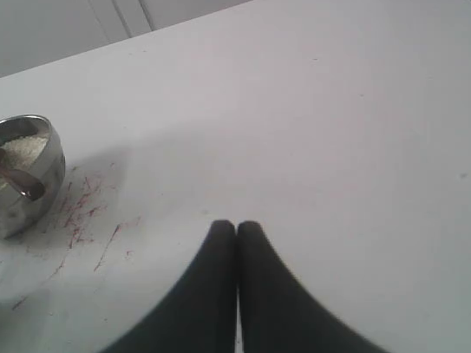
Q1. how far is the spoon near x=8, y=174 off the gripper centerline, left or right?
A. 18.5 cm to the right
B. 18.5 cm to the left
A1. B

Q2. if the hand moves 50 cm straight ahead, does it still fall short of the spoon near x=8, y=174
A. No
B. Yes
A2. A

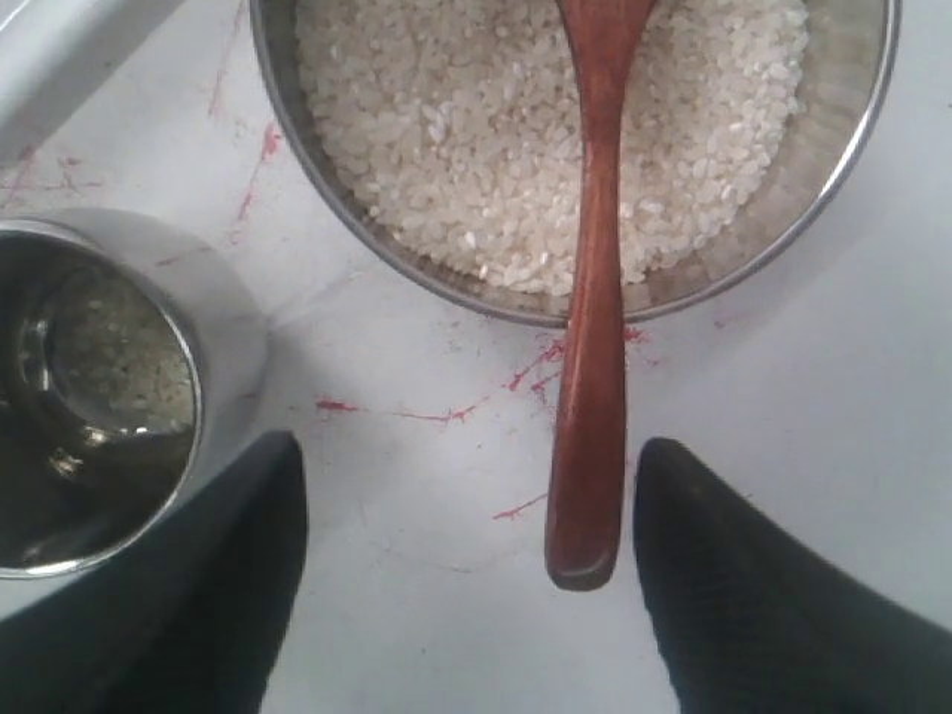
Q3. how far is the wooden spoon near x=591, y=374 off the gripper centerline, left or right? (in cm)
A3. 2.0 cm to the right

Q4. if the hand moves 8 cm straight ahead, does it still fall short of the steel bowl near x=856, y=134
A. Yes
B. No
A4. B

